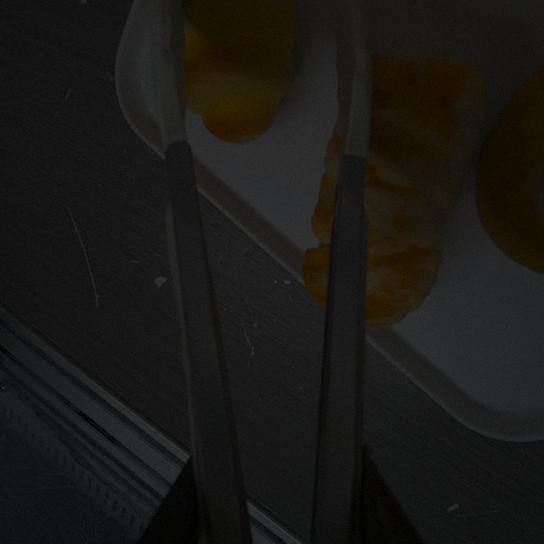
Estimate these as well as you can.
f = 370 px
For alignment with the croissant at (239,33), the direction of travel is left.
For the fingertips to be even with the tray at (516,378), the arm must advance 8.1 cm.
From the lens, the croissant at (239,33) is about 14.9 cm away.
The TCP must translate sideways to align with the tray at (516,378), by 12.4 cm right.
